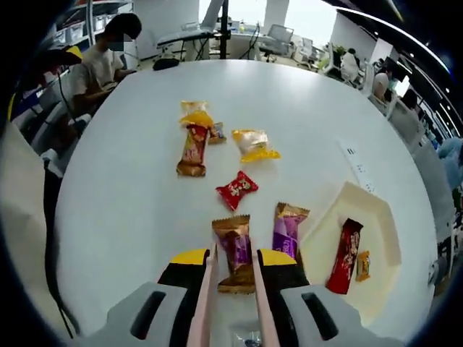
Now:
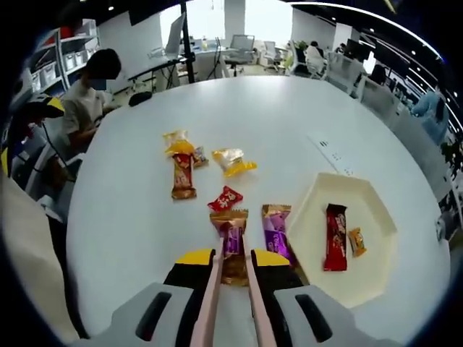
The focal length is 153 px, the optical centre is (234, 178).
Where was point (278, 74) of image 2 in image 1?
[311, 71]
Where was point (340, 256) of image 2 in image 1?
[345, 278]
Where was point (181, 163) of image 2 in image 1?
[195, 135]
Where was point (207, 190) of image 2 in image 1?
[219, 171]
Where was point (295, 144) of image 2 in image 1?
[323, 143]
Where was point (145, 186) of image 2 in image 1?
[150, 154]
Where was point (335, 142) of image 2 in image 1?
[362, 153]
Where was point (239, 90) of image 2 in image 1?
[272, 76]
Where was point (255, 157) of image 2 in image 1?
[278, 147]
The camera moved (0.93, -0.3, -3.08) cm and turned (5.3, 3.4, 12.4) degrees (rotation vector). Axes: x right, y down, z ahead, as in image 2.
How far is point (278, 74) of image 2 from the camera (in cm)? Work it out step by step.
Match in image 1: (311, 71)
Lens distortion: too large to triangulate
Estimated depth ≈ 310.6 cm
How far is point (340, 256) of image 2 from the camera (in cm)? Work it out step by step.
Match in image 1: (345, 278)
Lens distortion: too large to triangulate
Estimated depth ≈ 14.3 cm
